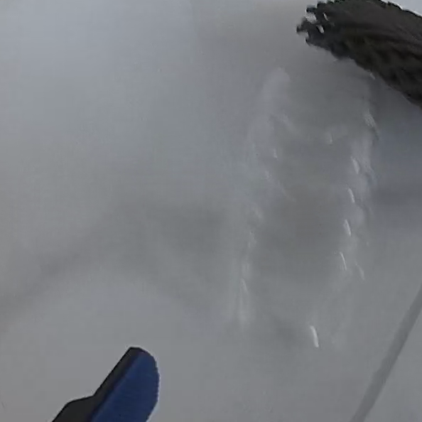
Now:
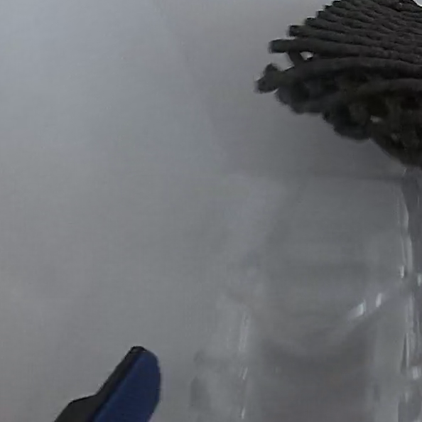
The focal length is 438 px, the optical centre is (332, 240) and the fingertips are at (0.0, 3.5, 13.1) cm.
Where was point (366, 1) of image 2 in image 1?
[363, 0]
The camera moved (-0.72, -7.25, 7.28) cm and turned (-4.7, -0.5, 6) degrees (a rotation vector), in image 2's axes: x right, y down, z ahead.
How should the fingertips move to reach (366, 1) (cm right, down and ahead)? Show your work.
Match in image 1: (363, 0)
Lens distortion: too large to triangulate
Depth ≈ 14.4 cm
Right of the camera ≈ 1.2 cm
Down from the camera ≈ -8.8 cm
From the fingertips = (right, down, depth) - fingertips = (1.2, -8.8, 14.4) - (0.0, 3.5, 13.1) = (1.2, -12.3, 1.3) cm
If I closed now, would that point be between the fingertips? no
